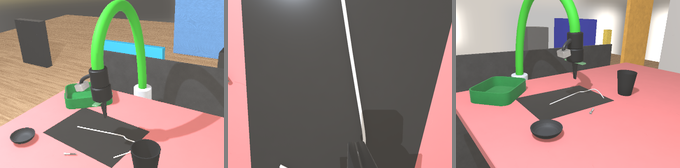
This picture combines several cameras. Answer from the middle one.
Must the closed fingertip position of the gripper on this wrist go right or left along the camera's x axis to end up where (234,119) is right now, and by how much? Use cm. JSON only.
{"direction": "left", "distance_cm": 14.8}

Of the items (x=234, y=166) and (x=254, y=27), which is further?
(x=234, y=166)

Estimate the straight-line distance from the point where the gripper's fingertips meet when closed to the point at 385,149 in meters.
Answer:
0.120

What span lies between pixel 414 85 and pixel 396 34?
6.8 centimetres

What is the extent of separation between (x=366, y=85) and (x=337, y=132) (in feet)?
0.245

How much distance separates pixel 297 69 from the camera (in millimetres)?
185

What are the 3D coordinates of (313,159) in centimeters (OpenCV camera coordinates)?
(-3.7, 10.6, 21.8)

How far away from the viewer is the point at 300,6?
16.8 centimetres

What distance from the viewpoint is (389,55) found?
18.6cm

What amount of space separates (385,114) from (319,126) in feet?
0.293

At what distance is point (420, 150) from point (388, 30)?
175 millimetres

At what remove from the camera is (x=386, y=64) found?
0.188 m

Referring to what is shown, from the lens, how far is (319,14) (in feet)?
0.560

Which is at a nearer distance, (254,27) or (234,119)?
(254,27)

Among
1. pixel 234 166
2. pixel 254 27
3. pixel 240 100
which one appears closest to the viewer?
pixel 254 27

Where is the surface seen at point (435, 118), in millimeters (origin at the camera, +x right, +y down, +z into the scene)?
(131, 47, 211)

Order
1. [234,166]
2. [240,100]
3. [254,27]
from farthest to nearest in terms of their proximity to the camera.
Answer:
[234,166], [240,100], [254,27]

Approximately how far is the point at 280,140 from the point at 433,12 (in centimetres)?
24.7

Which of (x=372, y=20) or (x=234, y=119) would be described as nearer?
(x=372, y=20)

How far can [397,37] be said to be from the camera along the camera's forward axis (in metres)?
0.181

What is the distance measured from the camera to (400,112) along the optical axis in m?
0.205

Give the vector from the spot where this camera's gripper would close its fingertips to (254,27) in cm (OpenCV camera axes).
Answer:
(-10.8, -11.0, 5.0)

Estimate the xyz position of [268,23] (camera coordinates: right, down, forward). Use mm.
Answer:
(-80, -67, 171)

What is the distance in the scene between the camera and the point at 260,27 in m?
0.171

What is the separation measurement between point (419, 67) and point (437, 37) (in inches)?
1.55

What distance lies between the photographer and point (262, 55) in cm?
17.9

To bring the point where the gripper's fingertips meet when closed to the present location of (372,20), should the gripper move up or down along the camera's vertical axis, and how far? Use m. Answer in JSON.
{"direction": "up", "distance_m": 0.120}
